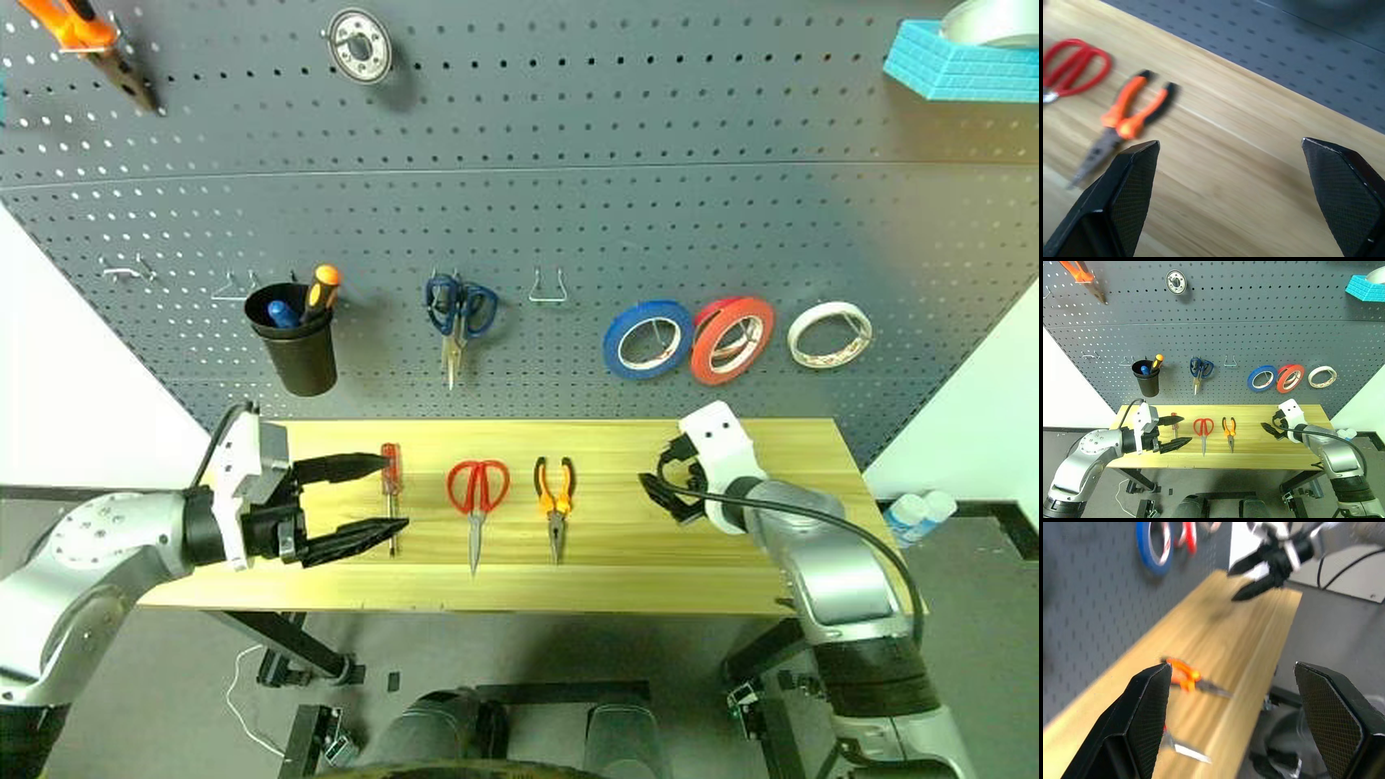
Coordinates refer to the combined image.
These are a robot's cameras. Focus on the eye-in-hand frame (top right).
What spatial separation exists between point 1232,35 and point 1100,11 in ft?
0.742

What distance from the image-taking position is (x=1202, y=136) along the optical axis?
255mm

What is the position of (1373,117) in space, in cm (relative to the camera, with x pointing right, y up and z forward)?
(21.5, 1.2, 27.6)

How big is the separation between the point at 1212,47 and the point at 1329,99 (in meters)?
0.183

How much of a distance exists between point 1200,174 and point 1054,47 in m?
0.271

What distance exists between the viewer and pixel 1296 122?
0.895ft

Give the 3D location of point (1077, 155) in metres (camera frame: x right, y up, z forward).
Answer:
(-0.153, -0.032, 0.236)

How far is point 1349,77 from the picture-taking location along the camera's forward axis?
25.2cm

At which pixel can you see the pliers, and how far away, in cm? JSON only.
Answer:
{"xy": [1130, 127], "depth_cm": 23.5}

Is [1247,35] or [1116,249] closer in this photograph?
[1116,249]

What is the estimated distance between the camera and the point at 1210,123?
0.263 m

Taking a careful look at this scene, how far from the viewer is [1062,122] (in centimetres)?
25.1

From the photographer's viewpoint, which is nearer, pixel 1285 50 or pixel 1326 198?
pixel 1326 198

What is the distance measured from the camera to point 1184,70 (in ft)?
0.971

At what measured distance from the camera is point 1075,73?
0.276m

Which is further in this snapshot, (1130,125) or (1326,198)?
(1130,125)

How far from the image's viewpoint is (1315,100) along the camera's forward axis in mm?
300
